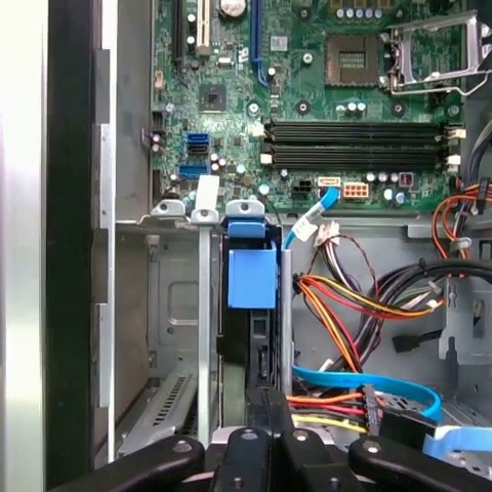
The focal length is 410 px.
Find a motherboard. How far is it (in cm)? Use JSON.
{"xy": [277, 99], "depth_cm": 32.0}
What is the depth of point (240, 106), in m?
0.320
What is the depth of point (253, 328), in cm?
18.5
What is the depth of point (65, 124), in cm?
16.5
